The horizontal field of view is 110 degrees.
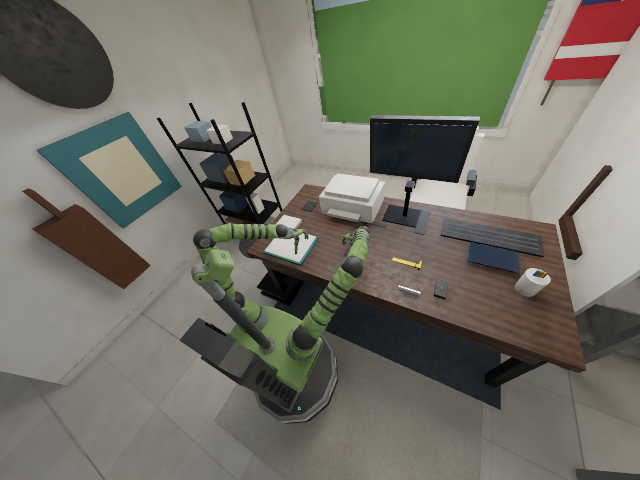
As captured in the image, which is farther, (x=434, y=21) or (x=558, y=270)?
(x=434, y=21)

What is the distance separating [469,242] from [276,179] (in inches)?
127.39

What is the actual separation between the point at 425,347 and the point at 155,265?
2831mm

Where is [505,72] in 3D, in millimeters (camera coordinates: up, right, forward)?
(1623, 1797, 2180)

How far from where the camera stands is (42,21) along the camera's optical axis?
1459 millimetres

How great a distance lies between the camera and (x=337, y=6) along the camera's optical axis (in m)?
2.390

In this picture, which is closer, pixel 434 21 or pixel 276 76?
pixel 434 21

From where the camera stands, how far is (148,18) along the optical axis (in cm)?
195.1

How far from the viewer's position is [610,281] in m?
1.321

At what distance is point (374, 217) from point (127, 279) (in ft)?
7.757

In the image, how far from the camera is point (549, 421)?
4.711 feet

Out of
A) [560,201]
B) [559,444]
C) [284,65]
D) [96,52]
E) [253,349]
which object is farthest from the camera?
[284,65]

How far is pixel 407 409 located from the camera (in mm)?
1576

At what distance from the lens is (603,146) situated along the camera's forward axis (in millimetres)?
1693

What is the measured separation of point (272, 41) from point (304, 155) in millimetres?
1562

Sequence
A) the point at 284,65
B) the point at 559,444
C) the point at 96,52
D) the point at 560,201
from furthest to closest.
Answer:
the point at 284,65 > the point at 560,201 > the point at 96,52 > the point at 559,444

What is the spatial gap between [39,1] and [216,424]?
3082mm

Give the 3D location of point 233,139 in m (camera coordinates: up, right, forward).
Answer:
(0.896, -0.771, 2.007)

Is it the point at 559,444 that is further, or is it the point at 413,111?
the point at 413,111

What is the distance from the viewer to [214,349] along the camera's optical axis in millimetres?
807

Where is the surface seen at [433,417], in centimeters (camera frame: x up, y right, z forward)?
(-120.5, 77.0, 152.8)

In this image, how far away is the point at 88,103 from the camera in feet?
5.664

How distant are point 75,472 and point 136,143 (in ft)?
8.514
